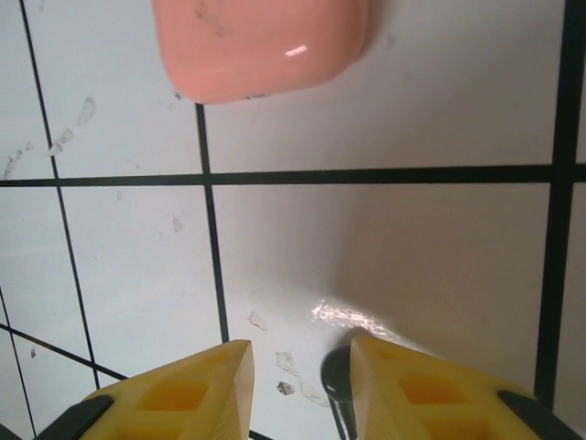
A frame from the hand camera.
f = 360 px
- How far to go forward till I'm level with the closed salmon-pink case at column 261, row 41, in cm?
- 2.5 cm
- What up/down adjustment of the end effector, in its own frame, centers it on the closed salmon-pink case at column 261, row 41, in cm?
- up by 7.3 cm
